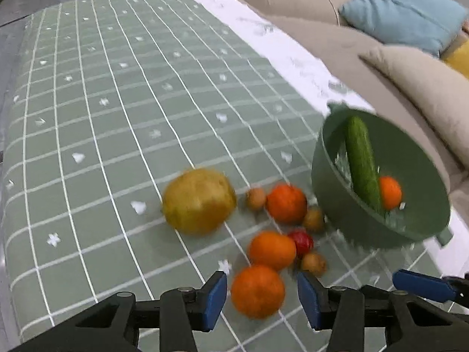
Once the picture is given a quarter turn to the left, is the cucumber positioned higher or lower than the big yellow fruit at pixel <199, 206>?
higher

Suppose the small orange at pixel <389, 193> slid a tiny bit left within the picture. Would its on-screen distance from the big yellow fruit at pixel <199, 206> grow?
no

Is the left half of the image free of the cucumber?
yes

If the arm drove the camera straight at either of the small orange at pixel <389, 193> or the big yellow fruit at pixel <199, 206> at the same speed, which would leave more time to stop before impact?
the small orange

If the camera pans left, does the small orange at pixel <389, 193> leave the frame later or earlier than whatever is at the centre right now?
earlier

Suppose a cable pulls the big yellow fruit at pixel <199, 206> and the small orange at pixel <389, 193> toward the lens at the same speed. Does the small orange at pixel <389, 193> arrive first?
no

